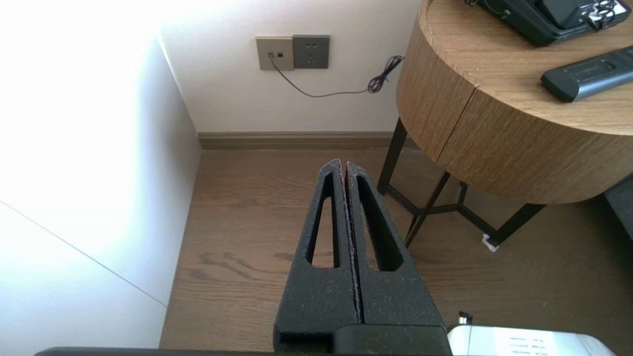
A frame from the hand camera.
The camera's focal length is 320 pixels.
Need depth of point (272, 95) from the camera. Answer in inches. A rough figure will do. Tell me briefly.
From where the picture was taken, point (272, 95) is about 36 in away.
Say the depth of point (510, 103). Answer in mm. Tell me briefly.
Looking through the camera, point (510, 103) is about 372 mm away.
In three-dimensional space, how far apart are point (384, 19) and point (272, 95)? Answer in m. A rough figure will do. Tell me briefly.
The straight-line distance between point (384, 19) and point (272, 95) is 0.36 m.
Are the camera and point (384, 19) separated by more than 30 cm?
Yes.
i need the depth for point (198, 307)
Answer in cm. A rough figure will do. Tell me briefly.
The distance between the lens and point (198, 307) is 81 cm.
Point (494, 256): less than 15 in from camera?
No.
